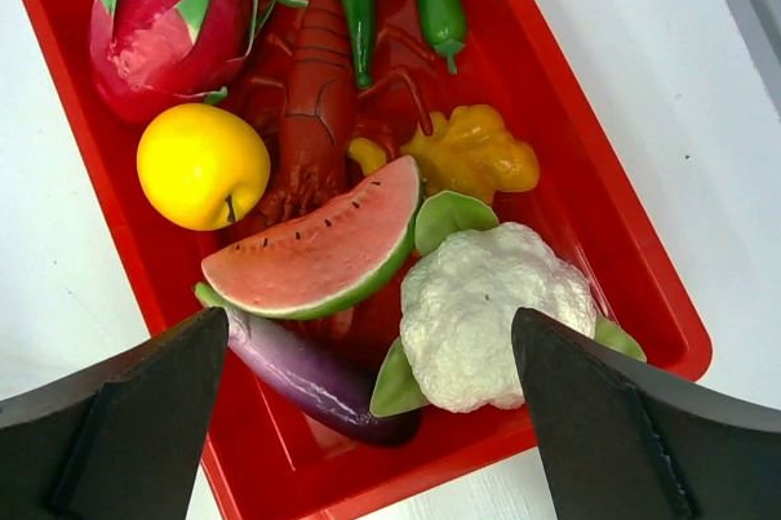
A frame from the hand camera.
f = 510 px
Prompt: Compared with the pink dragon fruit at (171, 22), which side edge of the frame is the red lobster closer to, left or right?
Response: Right

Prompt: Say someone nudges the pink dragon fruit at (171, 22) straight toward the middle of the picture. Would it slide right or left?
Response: Right

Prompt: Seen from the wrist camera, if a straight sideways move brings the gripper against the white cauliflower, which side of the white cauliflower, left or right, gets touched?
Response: Left

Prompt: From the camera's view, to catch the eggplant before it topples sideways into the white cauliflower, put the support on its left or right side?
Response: Right

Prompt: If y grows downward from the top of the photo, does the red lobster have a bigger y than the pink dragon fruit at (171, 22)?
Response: Yes

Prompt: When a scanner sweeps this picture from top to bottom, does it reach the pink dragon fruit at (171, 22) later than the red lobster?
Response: No

